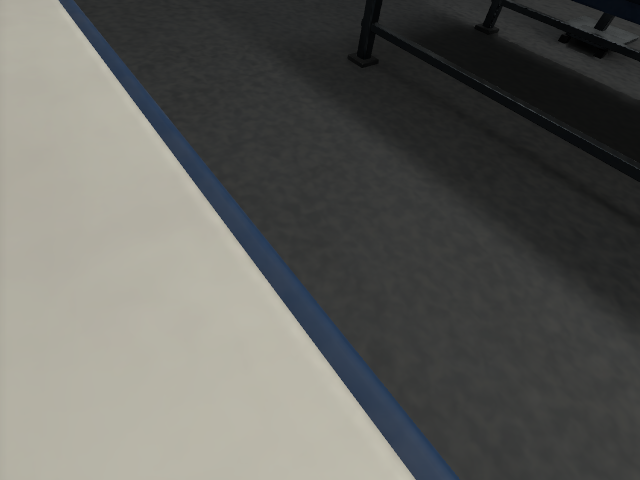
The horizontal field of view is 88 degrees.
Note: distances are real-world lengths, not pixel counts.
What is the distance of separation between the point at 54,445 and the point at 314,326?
12.2 cm

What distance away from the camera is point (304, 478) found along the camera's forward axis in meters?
0.118

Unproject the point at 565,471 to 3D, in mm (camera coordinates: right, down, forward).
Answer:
(561, 529, 764)

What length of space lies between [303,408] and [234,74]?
6.321ft

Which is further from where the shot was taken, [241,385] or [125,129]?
[125,129]

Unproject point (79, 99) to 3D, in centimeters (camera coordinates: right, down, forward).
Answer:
(-17.8, -10.4, 24.7)

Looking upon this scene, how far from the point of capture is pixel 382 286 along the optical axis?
1026 mm

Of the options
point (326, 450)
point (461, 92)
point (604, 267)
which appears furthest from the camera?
point (461, 92)

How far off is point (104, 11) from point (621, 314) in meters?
3.016

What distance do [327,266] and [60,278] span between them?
2.984 ft

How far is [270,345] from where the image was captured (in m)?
0.147

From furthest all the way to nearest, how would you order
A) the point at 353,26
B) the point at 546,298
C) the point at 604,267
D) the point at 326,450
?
the point at 353,26 → the point at 604,267 → the point at 546,298 → the point at 326,450

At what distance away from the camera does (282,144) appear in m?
1.422

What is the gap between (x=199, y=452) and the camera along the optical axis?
4.72 inches

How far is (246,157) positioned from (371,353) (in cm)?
89.2

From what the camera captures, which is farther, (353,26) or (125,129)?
(353,26)

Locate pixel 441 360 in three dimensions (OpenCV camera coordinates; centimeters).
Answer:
(32.7, 32.4, 89.8)

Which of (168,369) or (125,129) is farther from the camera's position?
(125,129)

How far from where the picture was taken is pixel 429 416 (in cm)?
80.8

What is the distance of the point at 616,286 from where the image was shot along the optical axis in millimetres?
1121

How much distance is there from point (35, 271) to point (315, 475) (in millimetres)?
154

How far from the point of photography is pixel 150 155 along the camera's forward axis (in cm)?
21.7

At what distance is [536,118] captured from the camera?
1.376 meters
